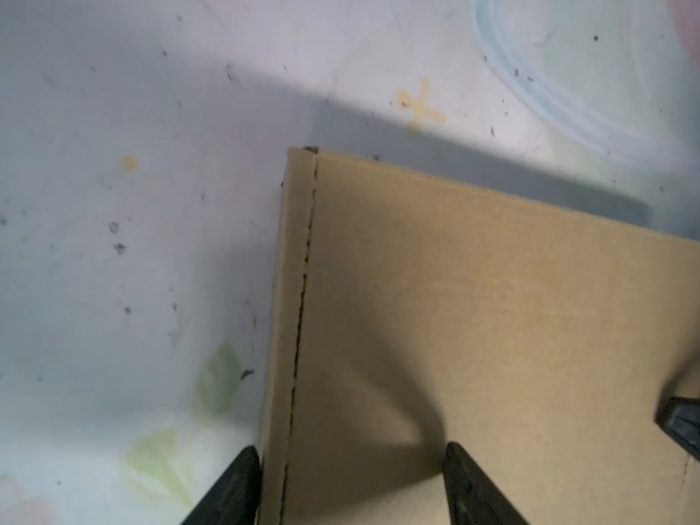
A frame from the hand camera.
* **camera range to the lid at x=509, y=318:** 99 mm
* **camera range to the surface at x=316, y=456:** 78 mm
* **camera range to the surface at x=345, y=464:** 80 mm
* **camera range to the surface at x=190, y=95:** 108 mm
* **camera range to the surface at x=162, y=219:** 105 mm
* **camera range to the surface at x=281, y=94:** 117 mm
